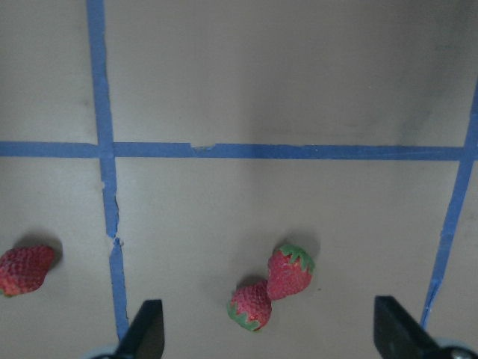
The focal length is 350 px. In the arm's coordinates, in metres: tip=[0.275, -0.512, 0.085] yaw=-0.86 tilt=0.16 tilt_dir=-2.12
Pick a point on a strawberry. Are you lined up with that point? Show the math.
Strawberry: at (25, 265)
Going straight down, the gripper lands at: (251, 230)
Gap right in the picture: about -0.148 m
Gap up in the picture: about -0.010 m
Picture right, in the arm's axes = (cos(yaw), sin(yaw)) = (cos(-0.86), sin(-0.86)) = (0.652, -0.758)
Picture up, in the arm's axes = (-sin(yaw), cos(yaw)) = (0.758, 0.652)
Move = gap right * picture right + gap up * picture up = -0.148 * (0.652, -0.758) + (-0.010) * (0.758, 0.652) = (-0.104, 0.106) m
Target = tip + move = (0.275, -0.512) + (-0.104, 0.106) = (0.171, -0.406) m
Length of the move = sqrt((-0.104)^2 + 0.106^2) = 0.148 m
Lined up (within 0.02 m)? 0.148 >= 0.02, so no
